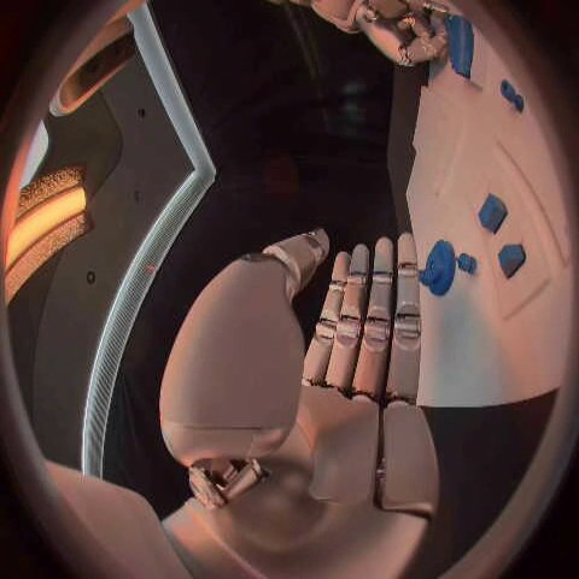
Which is further into the scene, the surface at column 240, row 240 or the surface at column 170, row 228? -> The surface at column 170, row 228
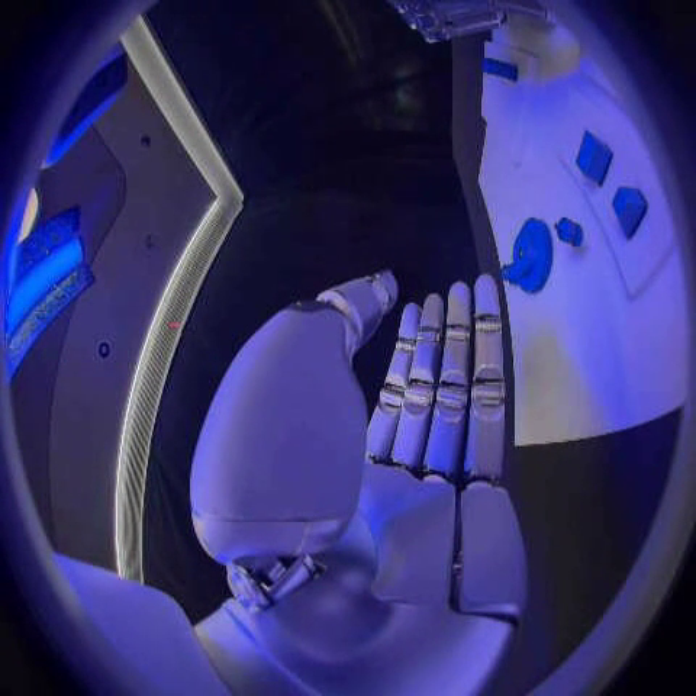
Which is further into the scene, the surface at column 286, row 234 or the surface at column 489, row 238? -> The surface at column 286, row 234
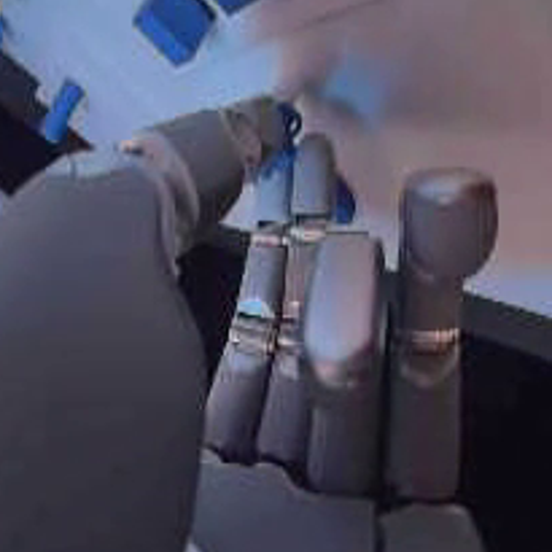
Which is further into the scene, the surface at column 92, row 76 or the surface at column 184, row 28? -> The surface at column 92, row 76
